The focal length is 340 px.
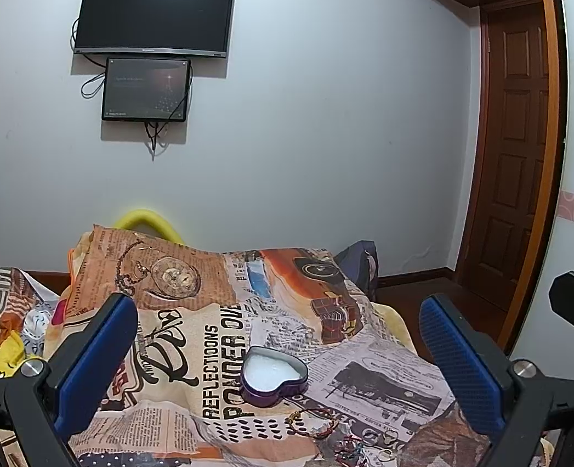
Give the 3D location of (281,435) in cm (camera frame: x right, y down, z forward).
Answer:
(-0.5, 26.0, 37.7)

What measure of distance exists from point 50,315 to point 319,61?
1623 millimetres

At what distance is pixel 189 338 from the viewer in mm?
544

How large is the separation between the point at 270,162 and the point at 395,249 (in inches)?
40.49

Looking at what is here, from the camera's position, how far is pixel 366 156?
1846 millimetres

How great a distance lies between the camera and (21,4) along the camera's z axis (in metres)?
0.964

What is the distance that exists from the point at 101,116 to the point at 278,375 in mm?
1343

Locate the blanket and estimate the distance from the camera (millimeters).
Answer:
(190, 374), 472 millimeters

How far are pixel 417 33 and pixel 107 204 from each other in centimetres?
203.7

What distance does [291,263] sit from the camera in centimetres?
101.3

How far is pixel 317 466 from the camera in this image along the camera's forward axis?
0.324 metres

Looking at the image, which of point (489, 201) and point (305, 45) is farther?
point (489, 201)

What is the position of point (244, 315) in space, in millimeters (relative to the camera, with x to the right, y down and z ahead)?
(-80, 159, 637)

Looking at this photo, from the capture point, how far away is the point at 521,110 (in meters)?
1.616

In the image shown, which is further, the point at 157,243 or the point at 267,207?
the point at 267,207

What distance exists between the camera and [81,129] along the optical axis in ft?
4.278

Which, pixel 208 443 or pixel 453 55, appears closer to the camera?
pixel 208 443

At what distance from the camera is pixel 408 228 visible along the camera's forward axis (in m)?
2.115
